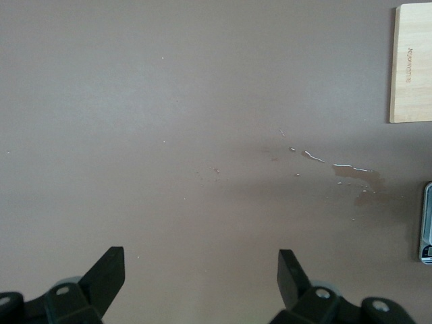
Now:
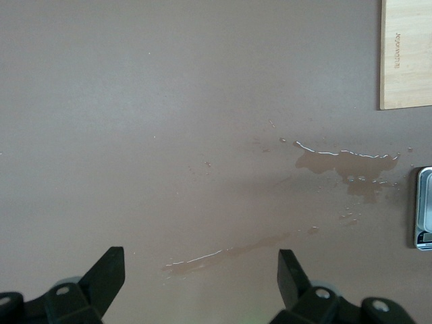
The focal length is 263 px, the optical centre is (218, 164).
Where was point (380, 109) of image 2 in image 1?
[390, 122]
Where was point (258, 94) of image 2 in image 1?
[269, 103]
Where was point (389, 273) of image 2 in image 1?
[392, 285]
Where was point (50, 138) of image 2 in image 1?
[59, 138]
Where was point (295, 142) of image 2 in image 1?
[304, 151]
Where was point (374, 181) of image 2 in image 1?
[381, 193]
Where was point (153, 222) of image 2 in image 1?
[159, 226]
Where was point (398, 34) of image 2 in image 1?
[410, 49]
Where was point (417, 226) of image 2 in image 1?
[422, 240]
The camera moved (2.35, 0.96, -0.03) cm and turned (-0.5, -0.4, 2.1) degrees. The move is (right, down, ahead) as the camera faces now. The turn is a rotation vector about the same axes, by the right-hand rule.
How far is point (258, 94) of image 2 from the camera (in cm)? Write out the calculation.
Match in image 1: (269, 103)
Lens distortion: small
Without the rotation = (269, 103) rotated by (0.5, 0.4, -2.1) degrees = (269, 99)
Parallax in x = 269 - 258 = 11 px
Pixels from centre = 269 - 218 = 51 px
Depth = (focal length × move right - pixels from centre × move ahead) / parallax = (263 × 2.35 - 51 × (-0.03)) / 11 = (618.05 - (-1.53)) / 11 = 619.58 / 11 = 56.3 cm
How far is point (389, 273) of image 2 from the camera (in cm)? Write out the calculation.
Match in image 1: (392, 285)
Lens distortion: small
Without the rotation = (392, 285) rotated by (0.5, 0.4, -2.1) degrees = (398, 276)
Parallax in x = 398 - 389 = 9 px, too small to triangulate
Estimated depth ≈ 65.2 cm
